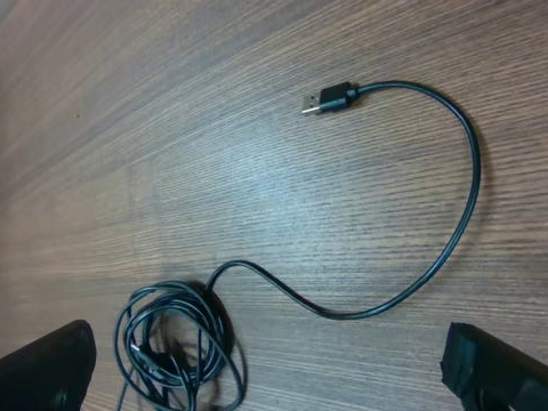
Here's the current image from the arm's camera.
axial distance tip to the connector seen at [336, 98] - 141 mm
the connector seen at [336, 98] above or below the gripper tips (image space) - above
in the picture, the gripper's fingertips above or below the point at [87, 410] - above
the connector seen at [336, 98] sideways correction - 33 mm right
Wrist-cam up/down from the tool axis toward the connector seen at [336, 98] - up
